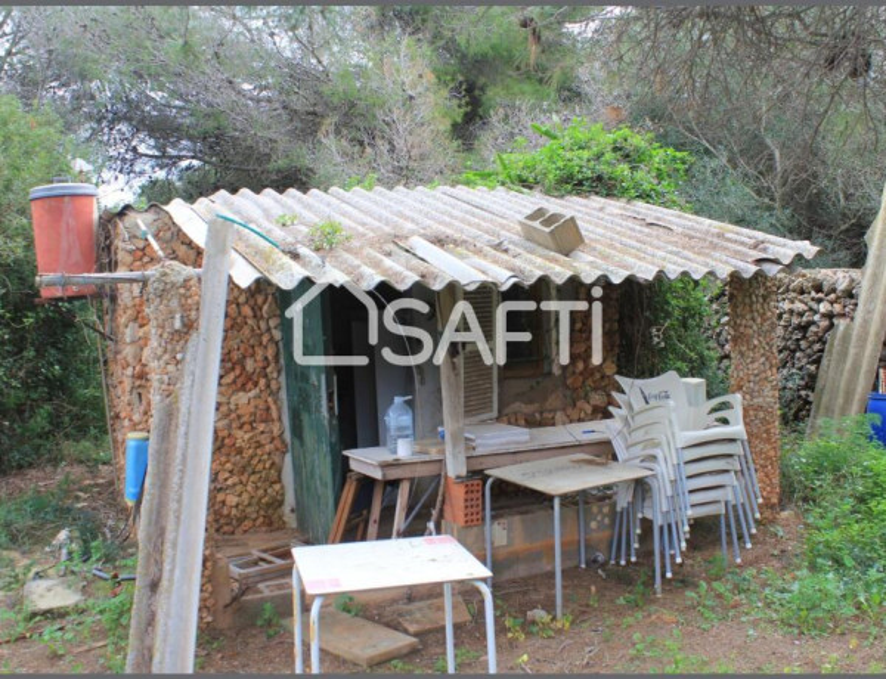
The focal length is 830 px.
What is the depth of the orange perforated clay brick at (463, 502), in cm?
577.3
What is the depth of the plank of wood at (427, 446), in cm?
601.0
